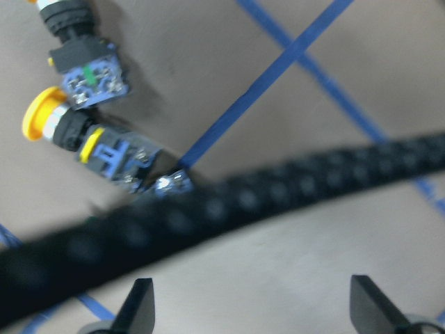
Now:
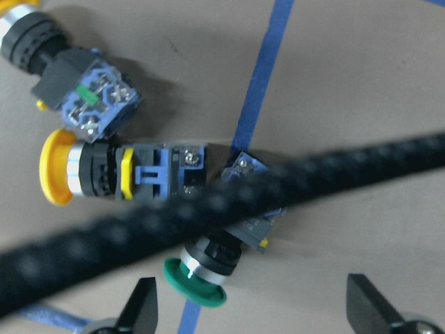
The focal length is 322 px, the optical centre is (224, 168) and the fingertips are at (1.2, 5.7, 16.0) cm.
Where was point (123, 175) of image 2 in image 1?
[87, 145]
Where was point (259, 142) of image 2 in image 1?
[200, 167]
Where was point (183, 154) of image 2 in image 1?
[138, 151]
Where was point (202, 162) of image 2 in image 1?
[150, 162]
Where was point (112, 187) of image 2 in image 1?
[75, 147]
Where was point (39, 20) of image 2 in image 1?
[81, 6]
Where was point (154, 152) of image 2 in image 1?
[117, 140]
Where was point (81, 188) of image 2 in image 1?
[52, 136]
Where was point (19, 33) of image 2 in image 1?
[62, 8]
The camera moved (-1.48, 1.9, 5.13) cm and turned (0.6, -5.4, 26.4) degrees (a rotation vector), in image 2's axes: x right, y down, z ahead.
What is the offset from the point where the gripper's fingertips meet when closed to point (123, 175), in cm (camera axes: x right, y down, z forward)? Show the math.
Match in image 1: (87, 145)
Lens distortion: small
Corrected for the turn = (87, 145) rotated by (-0.6, 5.4, -26.4) degrees = (125, 203)
Parallax in y = 203 − 175 = 28 px
Pixels from centre = 203 − 168 = 35 px
Depth = (focal length × move down − pixels from centre × move ahead) / parallax = (322 × 1.9 − 35 × 5.13) / 28 = (611.8 − 179.55) / 28 = 432.25 / 28 = 15.4 cm
Right of the camera = (x − centre x) × depth / focal length = (123 − 224) × 15.4 / 322 = -4.8 cm
Down from the camera = (y − centre y) × depth / focal length = (175 − 168) × 15.4 / 322 = 0.3 cm
Offset = (right, down, depth) − fingertips = (-4.8, 0.3, 15.4) − (1.2, 5.7, 16.0) = (-6.0, -5.4, -0.6) cm
Would closing now pinch that exact spot? no
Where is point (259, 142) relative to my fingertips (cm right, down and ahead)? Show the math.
Match in image 1: (200, 167)
Lens distortion: small
Corrected for the turn = (200, 167) rotated by (-0.6, 5.4, -26.4) degrees = (232, 174)
Parallax in y = 174 − 142 = 32 px
Pixels from centre = 174 − 168 = 6 px
Depth = (focal length × move down − pixels from centre × move ahead) / parallax = (322 × 1.9 − 6 × 5.13) / 32 = (611.8 − 30.78) / 32 = 581.02 / 32 = 18.2 cm
Right of the camera = (x − centre x) × depth / focal length = (259 − 224) × 18.2 / 322 = 2.0 cm
Down from the camera = (y − centre y) × depth / focal length = (142 − 168) × 18.2 / 322 = -1.5 cm
Offset = (right, down, depth) − fingertips = (2.0, -1.5, 18.2) − (1.2, 5.7, 16.0) = (0.8, -7.2, 2.2) cm
Would closing now pinch that exact spot? no
